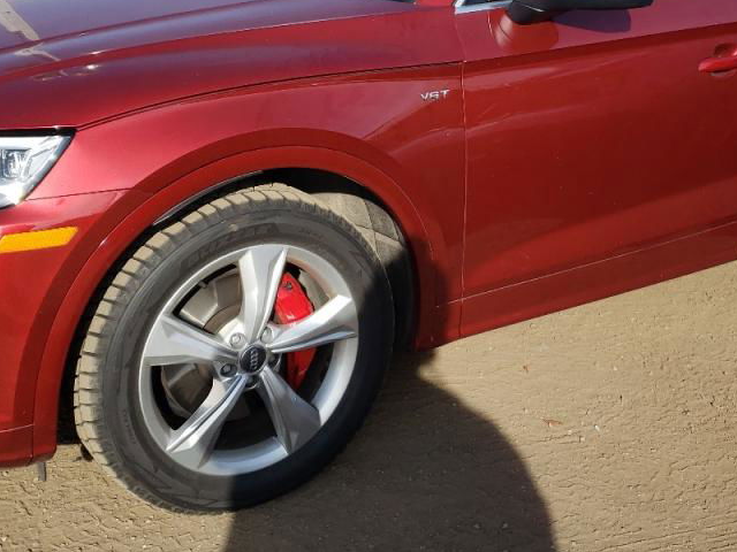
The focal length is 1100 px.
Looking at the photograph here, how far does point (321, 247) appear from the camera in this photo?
279cm

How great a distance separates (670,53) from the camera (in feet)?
10.8

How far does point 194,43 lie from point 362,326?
0.86 meters

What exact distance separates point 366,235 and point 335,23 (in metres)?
0.57

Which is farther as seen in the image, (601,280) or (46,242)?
(601,280)

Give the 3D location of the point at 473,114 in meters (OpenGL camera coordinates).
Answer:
(0.29, 0.44, -2.95)

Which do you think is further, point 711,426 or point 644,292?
point 644,292

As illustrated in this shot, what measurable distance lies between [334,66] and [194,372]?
0.86 metres

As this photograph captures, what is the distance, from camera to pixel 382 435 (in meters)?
3.33

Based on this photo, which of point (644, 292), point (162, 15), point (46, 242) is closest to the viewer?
point (46, 242)

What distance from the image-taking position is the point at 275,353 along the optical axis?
9.30 ft

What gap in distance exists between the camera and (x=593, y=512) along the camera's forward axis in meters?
3.00

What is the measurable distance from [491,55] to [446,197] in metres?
0.41

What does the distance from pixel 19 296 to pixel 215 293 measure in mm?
562

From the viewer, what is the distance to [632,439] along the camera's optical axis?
3.35 meters

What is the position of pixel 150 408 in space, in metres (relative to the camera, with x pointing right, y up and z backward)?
(-0.52, -0.32, -2.69)

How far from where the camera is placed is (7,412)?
2.52m

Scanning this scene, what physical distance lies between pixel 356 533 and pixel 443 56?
4.13 feet

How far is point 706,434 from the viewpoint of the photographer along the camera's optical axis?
340 centimetres

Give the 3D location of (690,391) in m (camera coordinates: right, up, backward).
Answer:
(1.06, -0.38, -3.64)

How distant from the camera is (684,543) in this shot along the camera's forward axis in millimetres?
2892

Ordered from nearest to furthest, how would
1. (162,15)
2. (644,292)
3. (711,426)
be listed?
1. (162,15)
2. (711,426)
3. (644,292)

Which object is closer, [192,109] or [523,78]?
[192,109]
